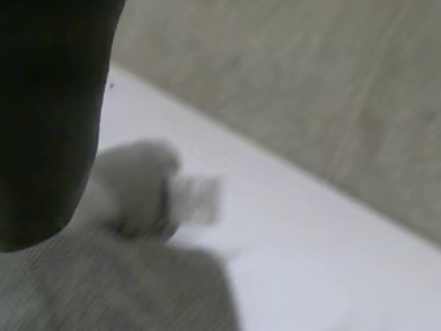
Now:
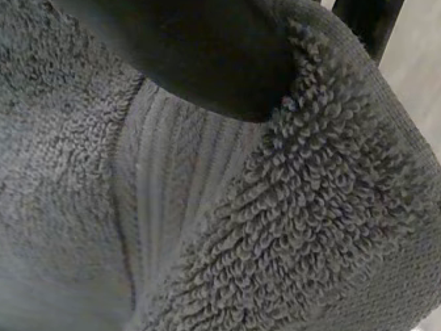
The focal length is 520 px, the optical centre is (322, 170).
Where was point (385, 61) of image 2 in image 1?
out of view
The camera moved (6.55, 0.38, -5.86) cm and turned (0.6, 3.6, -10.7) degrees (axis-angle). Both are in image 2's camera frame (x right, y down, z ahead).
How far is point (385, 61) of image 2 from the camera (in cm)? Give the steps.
Same point in image 1: out of view, so can't triangulate
Depth ≈ 69.9 cm
